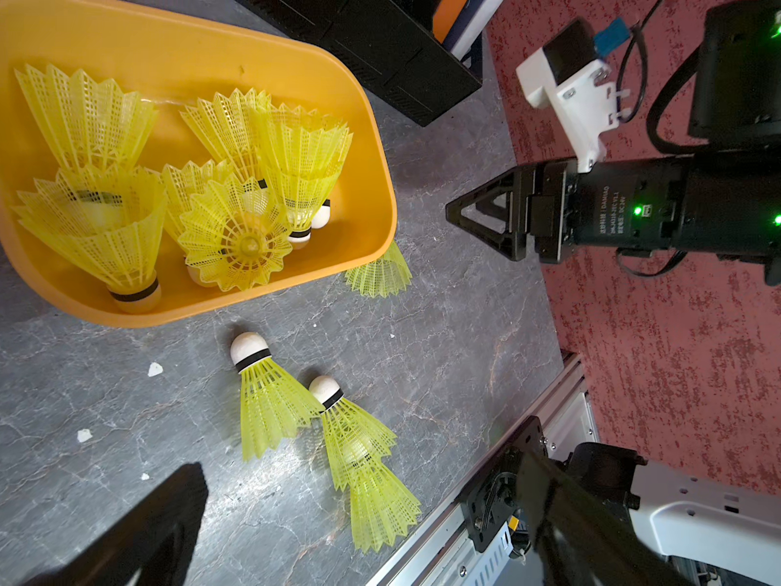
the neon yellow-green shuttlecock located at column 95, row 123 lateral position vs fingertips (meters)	0.146 left
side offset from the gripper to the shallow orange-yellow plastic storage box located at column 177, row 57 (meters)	0.122 left
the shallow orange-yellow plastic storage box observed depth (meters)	0.217
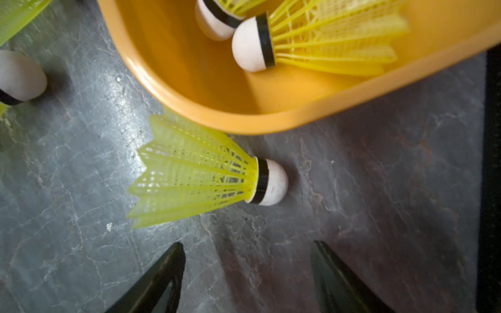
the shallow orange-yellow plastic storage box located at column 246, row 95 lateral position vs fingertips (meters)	0.002 left
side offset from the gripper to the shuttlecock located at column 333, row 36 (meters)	0.039 right
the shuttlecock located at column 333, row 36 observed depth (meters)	0.082
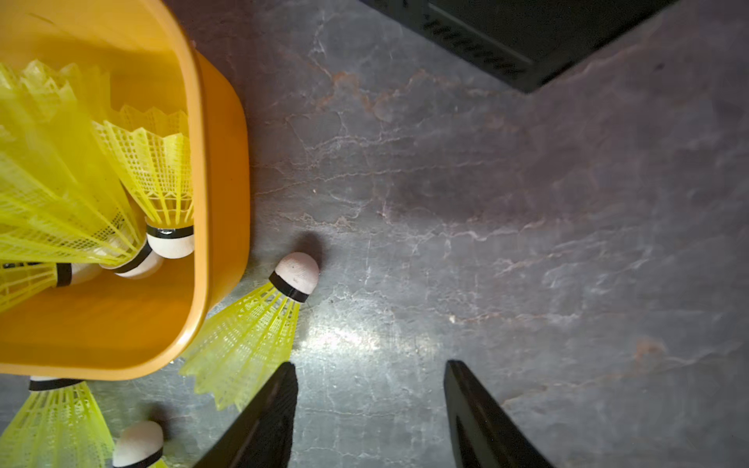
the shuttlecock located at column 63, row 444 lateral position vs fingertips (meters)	0.198 left
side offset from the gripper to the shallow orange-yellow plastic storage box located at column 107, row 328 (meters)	0.146 left
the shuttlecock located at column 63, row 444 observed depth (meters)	0.169
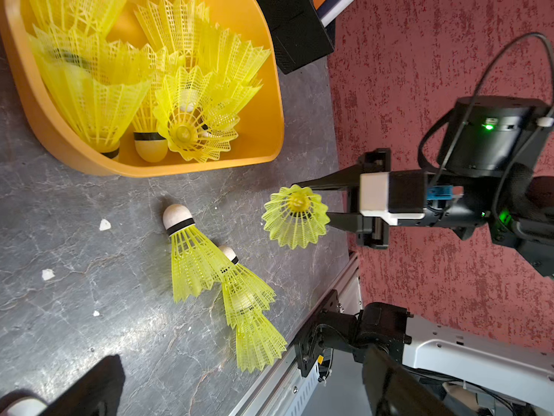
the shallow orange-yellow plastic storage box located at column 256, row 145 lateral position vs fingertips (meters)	0.015 right
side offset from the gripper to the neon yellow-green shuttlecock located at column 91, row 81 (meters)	0.075 left
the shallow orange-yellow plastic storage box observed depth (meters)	0.312
